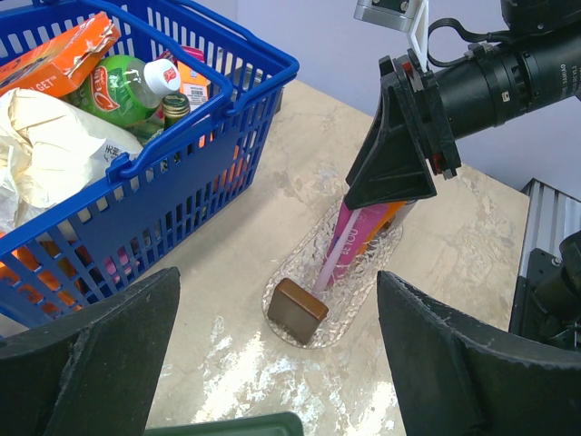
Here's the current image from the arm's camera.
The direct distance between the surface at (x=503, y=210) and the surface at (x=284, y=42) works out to 22.6 inches.
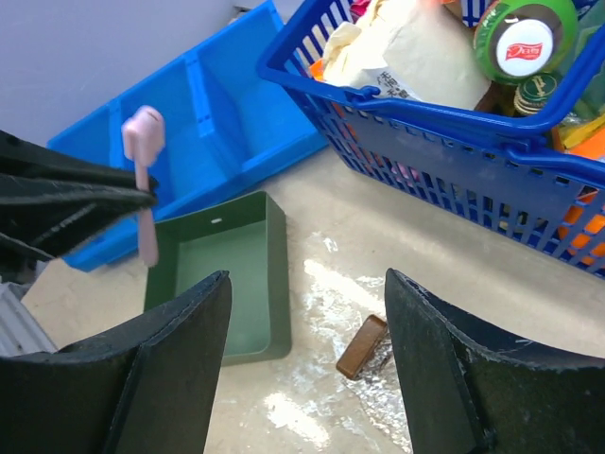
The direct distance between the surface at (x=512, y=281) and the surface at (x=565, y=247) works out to 2.6 inches.
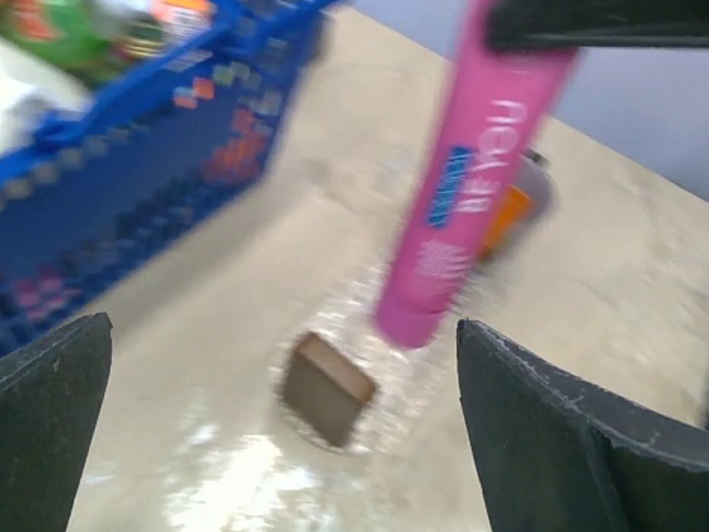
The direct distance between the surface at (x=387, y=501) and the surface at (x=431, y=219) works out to 10.4 inches.
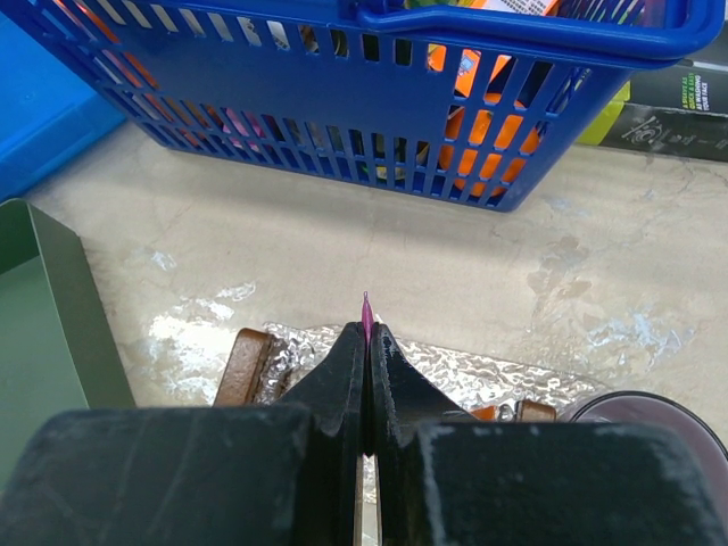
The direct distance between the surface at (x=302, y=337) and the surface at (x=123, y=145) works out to 10.3 inches.
